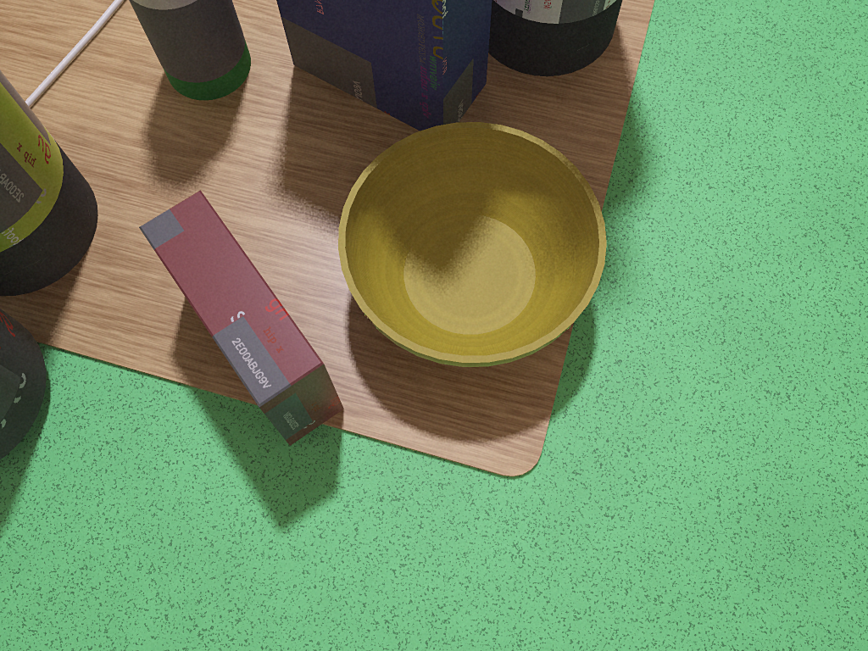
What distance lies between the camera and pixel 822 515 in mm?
357

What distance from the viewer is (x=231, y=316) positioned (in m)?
0.320

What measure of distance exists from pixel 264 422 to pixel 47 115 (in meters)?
0.204

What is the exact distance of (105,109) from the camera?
43.3cm

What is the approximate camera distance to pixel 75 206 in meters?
0.386

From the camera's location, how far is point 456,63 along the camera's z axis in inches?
14.93

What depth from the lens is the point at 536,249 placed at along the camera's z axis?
1.292 feet

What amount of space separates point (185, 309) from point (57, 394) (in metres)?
0.068

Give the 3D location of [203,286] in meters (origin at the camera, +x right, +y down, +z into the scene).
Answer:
(-0.089, -0.015, 0.324)

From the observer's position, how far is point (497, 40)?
427mm

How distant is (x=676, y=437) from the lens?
1.214ft

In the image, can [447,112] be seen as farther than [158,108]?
No

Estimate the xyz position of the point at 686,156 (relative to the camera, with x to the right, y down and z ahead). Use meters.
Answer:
(0.127, -0.085, 0.421)

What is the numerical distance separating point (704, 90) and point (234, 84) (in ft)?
0.800

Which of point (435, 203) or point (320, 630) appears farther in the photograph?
point (435, 203)

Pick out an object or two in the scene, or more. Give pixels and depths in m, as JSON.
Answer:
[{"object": "bowl", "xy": [472, 243], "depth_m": 0.398}]

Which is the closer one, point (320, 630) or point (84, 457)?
point (320, 630)

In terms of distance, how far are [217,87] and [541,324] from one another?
8.13 inches
